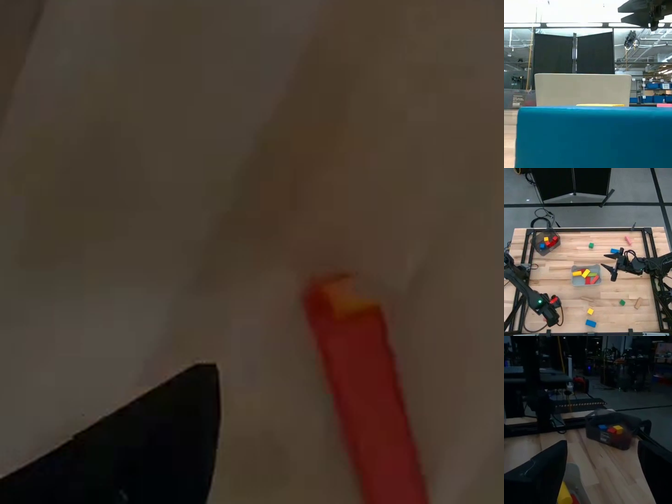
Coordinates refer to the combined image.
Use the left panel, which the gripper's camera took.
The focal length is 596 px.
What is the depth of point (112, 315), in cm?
13.1
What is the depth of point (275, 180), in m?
0.12
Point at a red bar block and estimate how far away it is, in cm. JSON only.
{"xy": [376, 438], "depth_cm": 12.3}
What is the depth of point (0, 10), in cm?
10.6
